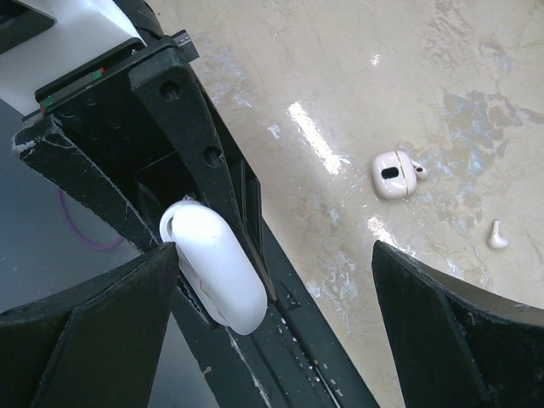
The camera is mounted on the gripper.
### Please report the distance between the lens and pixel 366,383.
357 mm

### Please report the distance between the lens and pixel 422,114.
399 mm

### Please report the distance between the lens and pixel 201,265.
142 mm

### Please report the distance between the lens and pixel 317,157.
409 mm

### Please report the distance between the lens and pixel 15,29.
114 mm

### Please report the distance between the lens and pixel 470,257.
363 mm

